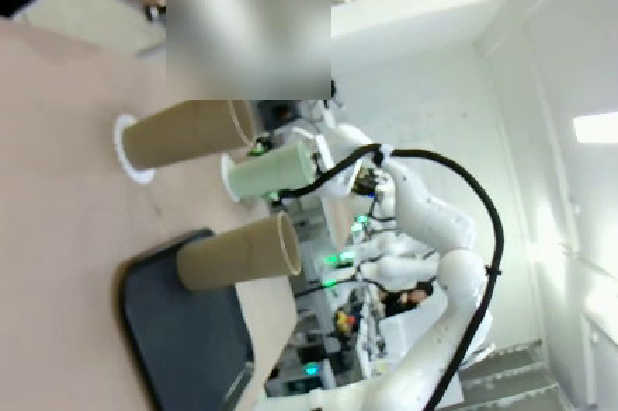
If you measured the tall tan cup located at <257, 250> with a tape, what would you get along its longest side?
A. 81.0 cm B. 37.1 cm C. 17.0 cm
C
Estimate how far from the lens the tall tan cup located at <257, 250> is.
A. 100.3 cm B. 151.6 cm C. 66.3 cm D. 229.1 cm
C
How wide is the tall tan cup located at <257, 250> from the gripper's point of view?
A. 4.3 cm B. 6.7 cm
B
